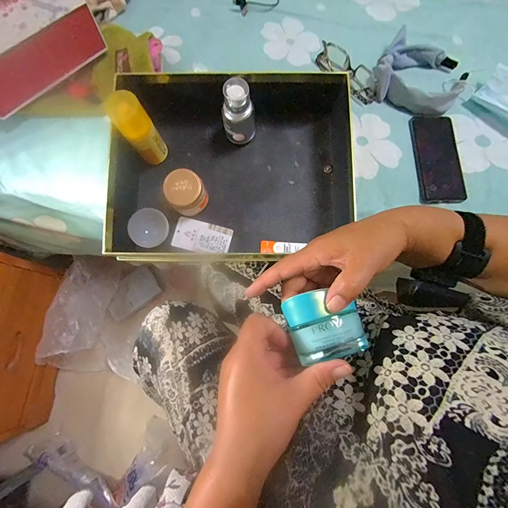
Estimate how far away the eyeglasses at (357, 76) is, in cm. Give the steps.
Opposite edges: (318, 54), (375, 98)
True size across the line of sight ≈ 12.7 cm
Apparent size = √((375 − 318)² + (98 − 54)²) = 72 px
Focal length ≈ 280 px
Depth = focal length × true size / apparent size = 280 × 12.7 / 72 = 49.4 cm
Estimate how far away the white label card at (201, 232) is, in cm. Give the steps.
Opposite edges: (174, 230), (230, 245)
True size across the line of sight ≈ 9.1 cm
Apparent size = √((230 − 174)² + (245 − 230)²) = 58 px
Depth = focal length × true size / apparent size = 280 × 9.1 / 58 = 43.9 cm
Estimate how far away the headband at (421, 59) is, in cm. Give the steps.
Opposite edges: (379, 57), (453, 105)
True size across the line of sight ≈ 15.3 cm
Apparent size = √((453 − 379)² + (105 − 57)²) = 88 px
Depth = focal length × true size / apparent size = 280 × 15.3 / 88 = 48.7 cm
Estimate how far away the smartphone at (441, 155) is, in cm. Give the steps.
Opposite edges: (431, 117), (444, 203)
True size across the line of sight ≈ 14.7 cm
Apparent size = √((444 − 431)² + (203 − 117)²) = 87 px
Depth = focal length × true size / apparent size = 280 × 14.7 / 87 = 47.3 cm
